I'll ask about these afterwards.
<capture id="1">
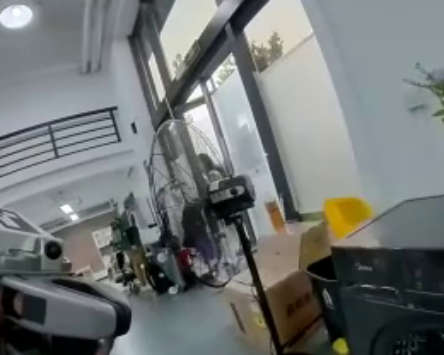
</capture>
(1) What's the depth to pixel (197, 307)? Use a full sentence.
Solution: In camera coordinates, pixel (197, 307) has a depth of 8.4 feet.
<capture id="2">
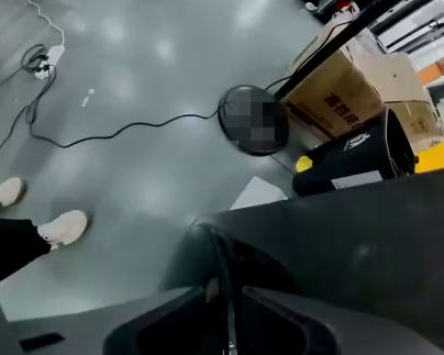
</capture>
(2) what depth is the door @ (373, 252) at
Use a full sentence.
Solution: In camera coordinates, the door @ (373, 252) has a depth of 0.2 feet.
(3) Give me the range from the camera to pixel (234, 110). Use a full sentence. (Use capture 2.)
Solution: In camera coordinates, pixel (234, 110) has a depth of 2.7 feet.
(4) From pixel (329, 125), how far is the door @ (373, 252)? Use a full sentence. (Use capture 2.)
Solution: The distance of pixel (329, 125) from the door @ (373, 252) is about 3.5 feet.
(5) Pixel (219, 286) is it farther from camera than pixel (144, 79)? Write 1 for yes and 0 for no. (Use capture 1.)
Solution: 0
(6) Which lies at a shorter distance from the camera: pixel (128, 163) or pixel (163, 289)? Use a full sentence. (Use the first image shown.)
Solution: Of pixel (163, 289) and pixel (128, 163), the one nearer the lens is pixel (163, 289).
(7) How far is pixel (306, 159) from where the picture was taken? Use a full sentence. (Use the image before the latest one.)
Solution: From the lens, pixel (306, 159) is about 6.5 feet away.
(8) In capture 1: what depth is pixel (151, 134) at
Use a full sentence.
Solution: Seen from the camera, pixel (151, 134) lies at a depth of 15.0 feet.
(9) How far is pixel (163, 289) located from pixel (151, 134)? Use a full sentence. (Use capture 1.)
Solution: The Euclidean distance from pixel (163, 289) to pixel (151, 134) measures 8.6 feet.
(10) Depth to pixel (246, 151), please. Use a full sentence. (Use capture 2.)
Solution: The camera's distance to pixel (246, 151) comes out to 2.7 feet.
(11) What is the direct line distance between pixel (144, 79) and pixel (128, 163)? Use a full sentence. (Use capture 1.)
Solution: The segment joining pixel (144, 79) and pixel (128, 163) has a length of 5.3 feet.
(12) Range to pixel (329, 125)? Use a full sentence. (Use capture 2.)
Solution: The camera's distance to pixel (329, 125) comes out to 3.0 feet.
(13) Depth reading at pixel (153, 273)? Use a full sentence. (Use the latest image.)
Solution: From where the picture was taken, pixel (153, 273) is about 1.9 feet away.
